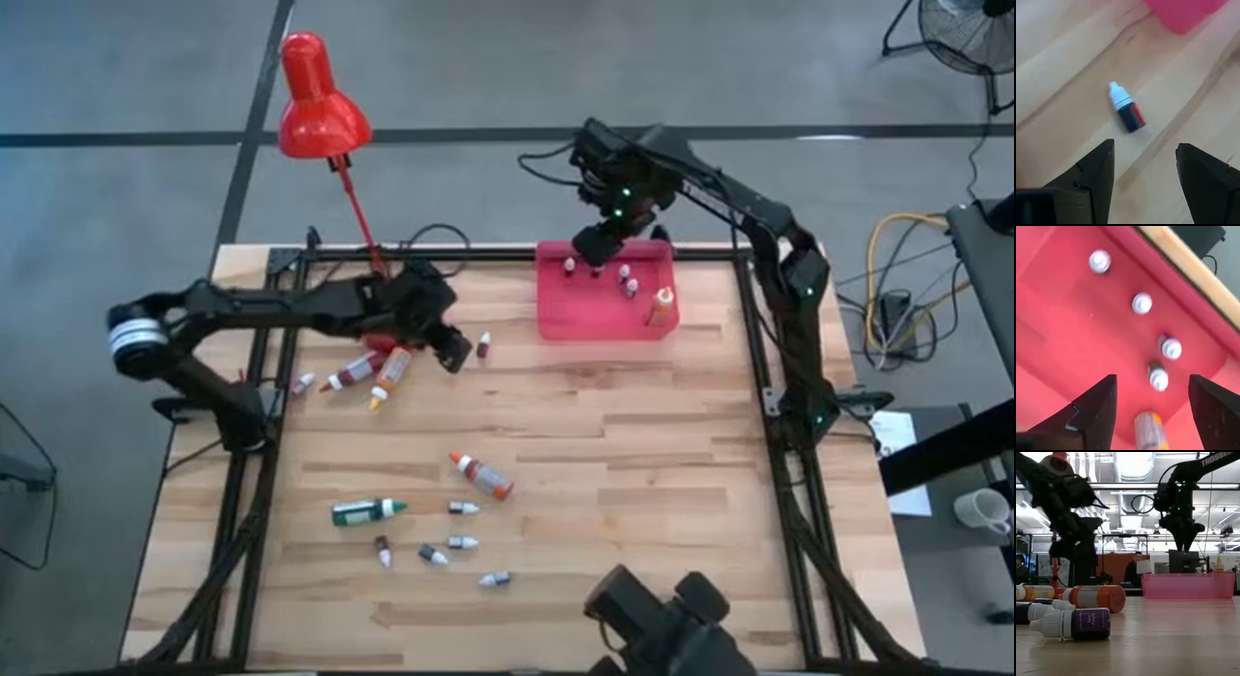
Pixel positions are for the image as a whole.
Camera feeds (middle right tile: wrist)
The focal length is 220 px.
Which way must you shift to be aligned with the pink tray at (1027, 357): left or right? Left.
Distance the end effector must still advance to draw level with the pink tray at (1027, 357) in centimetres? 13.2 centimeters.
